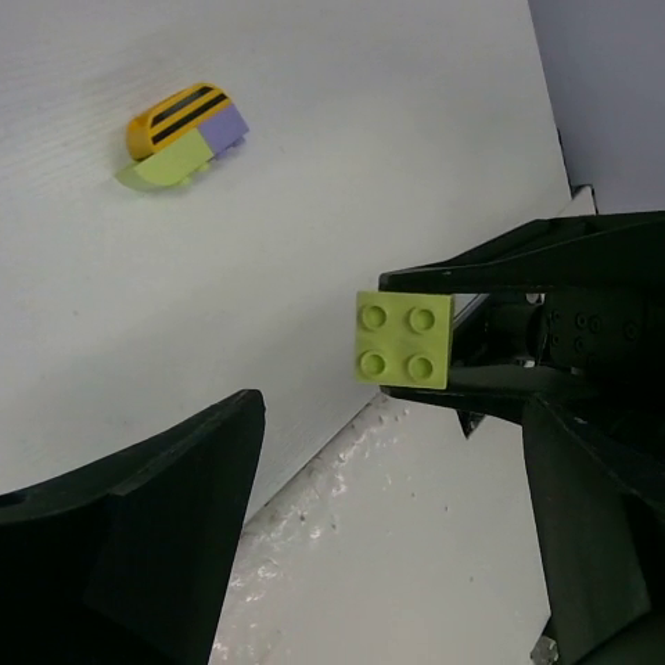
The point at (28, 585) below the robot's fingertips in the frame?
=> Yes.
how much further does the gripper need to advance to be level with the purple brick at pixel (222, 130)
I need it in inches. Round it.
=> Approx. 9 in.
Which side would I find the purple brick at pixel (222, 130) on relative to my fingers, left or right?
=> Left.
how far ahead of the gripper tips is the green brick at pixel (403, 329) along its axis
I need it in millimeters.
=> Approx. 36 mm.
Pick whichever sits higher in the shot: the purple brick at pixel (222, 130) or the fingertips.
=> The purple brick at pixel (222, 130).
